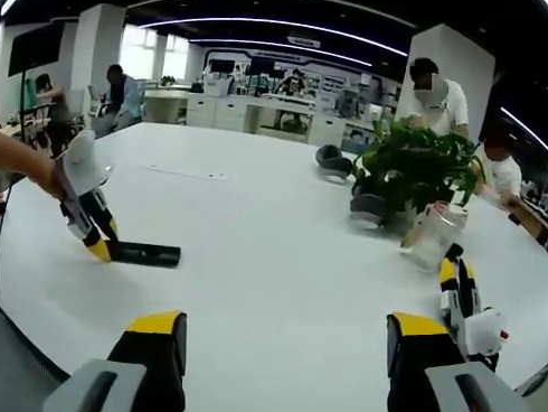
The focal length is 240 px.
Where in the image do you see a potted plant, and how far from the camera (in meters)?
(415, 165), 0.486 meters

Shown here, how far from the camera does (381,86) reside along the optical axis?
170.66 inches

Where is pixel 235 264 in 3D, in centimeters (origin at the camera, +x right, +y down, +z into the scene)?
(-6.4, 9.6, 37.6)

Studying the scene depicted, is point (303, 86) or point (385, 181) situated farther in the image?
point (303, 86)

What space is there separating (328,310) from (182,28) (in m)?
6.134

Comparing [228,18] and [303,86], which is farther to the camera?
[303,86]

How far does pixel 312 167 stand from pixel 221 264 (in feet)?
1.950

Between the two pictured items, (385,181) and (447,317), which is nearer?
(447,317)

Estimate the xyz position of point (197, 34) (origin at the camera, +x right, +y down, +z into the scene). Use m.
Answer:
(-1.961, -4.231, 4.477)

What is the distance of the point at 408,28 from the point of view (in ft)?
7.861

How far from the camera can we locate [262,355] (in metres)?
0.243

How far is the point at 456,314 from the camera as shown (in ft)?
0.879

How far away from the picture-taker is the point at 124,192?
1.681 feet

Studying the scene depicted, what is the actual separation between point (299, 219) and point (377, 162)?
26.7 cm

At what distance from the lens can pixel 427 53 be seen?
200.4 cm

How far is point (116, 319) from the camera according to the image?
0.237 metres

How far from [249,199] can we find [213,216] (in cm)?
11.8

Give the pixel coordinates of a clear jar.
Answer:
(431, 234)

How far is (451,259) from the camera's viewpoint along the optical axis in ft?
1.295
